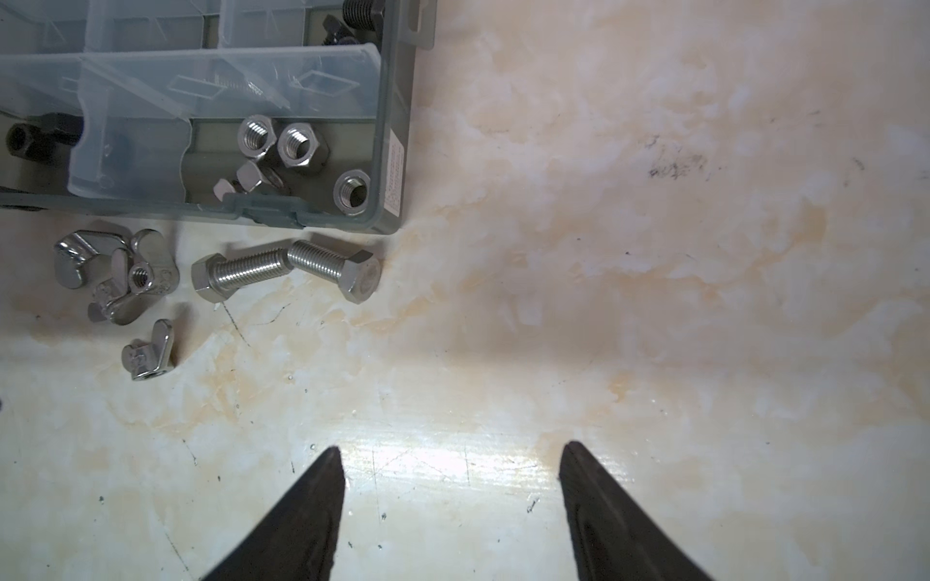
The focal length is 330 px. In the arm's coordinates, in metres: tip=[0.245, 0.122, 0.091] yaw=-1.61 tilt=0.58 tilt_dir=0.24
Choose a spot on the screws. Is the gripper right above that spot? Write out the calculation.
Screws: at (256, 269)
Spot straight below the gripper: (485, 398)
Offset right in the image ~ -0.129 m
Offset up in the image ~ 0.066 m
Image right, in the arm's axes = (cos(yaw), sin(yaw)) = (cos(-1.61), sin(-1.61)) = (-0.039, -0.999)
Image up, in the arm's axes = (-sin(yaw), cos(yaw)) = (0.999, -0.039)
Move = offset right * image right + offset up * image up = -0.129 * (-0.039, -0.999) + 0.066 * (0.999, -0.039) = (0.071, 0.126) m
New position = tip + move = (0.245, 0.122) + (0.071, 0.126) = (0.316, 0.248) m
Length of the move = sqrt(0.071**2 + 0.126**2) = 0.145 m
Lined up (within 0.02 m)? 0.145 >= 0.02, so no
